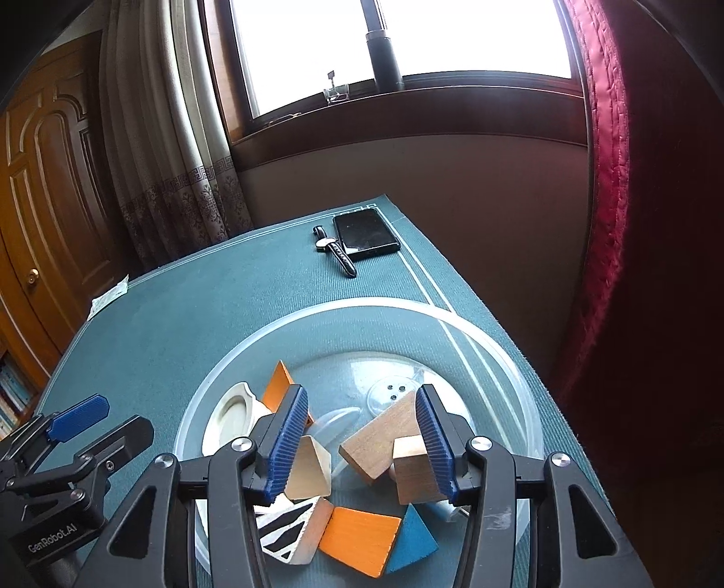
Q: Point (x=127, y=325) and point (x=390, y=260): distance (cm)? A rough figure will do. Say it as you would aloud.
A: Forty-five centimetres.
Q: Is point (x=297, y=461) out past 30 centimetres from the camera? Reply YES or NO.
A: NO.
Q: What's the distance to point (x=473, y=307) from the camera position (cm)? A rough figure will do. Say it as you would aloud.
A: Twenty-four centimetres.
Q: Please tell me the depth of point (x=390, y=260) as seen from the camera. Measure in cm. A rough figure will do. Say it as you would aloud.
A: Thirty-three centimetres.
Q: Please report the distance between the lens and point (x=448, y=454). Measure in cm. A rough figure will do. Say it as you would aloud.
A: Seven centimetres.
